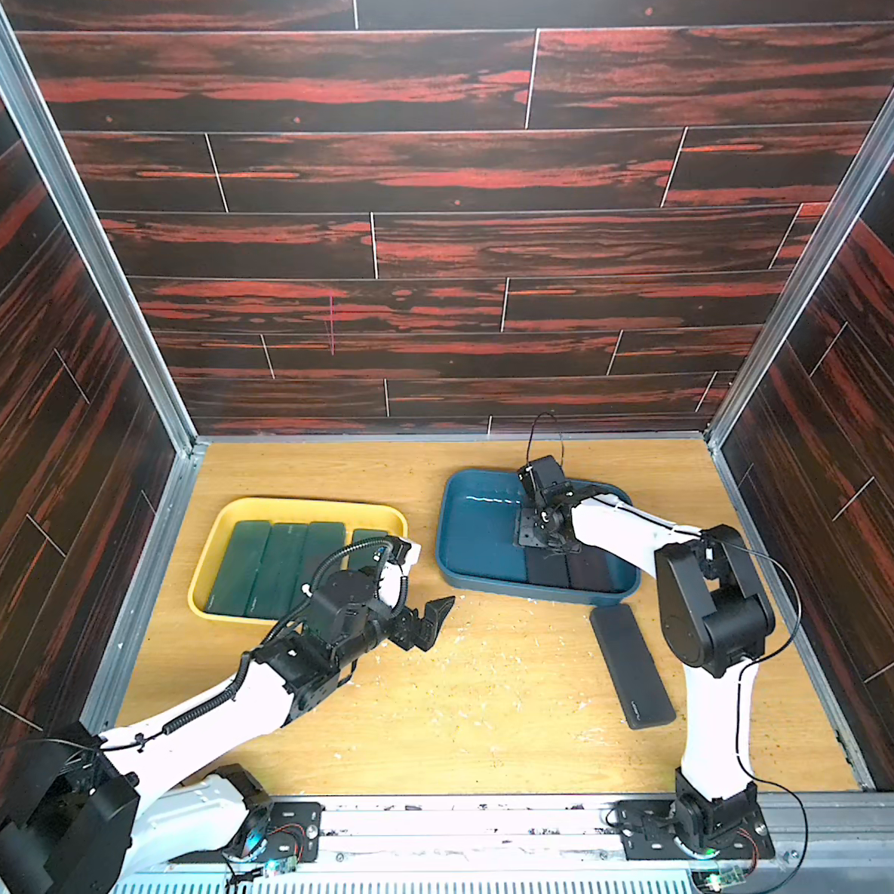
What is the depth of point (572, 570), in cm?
99.3
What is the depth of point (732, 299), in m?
1.00
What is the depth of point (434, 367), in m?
1.11
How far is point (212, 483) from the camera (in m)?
1.16
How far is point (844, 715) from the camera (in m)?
0.90
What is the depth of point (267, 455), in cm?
120.5
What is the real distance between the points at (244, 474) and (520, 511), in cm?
59.2
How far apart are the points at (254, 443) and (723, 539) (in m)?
0.96
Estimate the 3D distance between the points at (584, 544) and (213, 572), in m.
0.64
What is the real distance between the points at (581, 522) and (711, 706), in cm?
26.1
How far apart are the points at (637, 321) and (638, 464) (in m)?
0.30
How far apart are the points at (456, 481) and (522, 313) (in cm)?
33.0
